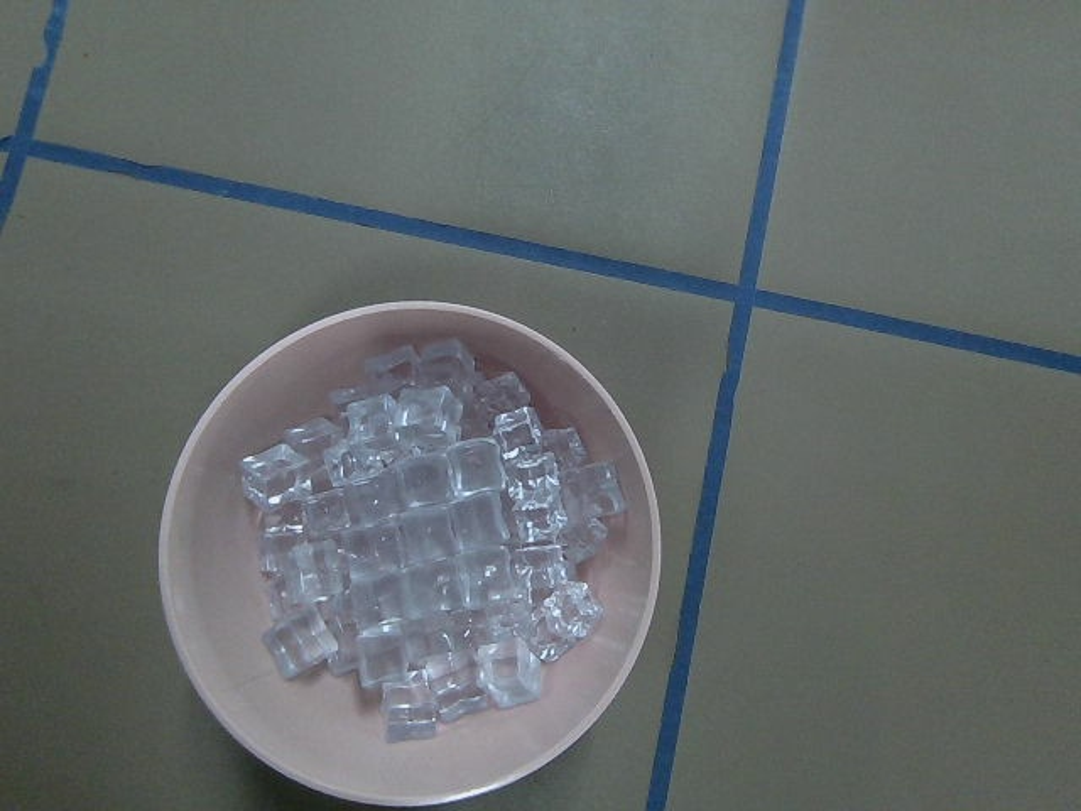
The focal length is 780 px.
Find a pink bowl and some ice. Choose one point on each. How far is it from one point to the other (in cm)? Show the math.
Pink bowl: at (313, 727), depth ≈ 34.0 cm
Ice: at (298, 641), depth ≈ 35.9 cm
Gap in the image plane ≈ 3.4 cm
Depth gap = 35.9 - 34.0 = 1.9 cm
Distance = √(gap in the image plane² + depth gap²) = √(3.4² + 1.9²) = 3.9 cm
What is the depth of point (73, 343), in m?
0.413
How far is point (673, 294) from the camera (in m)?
0.431
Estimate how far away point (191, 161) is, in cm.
42.6
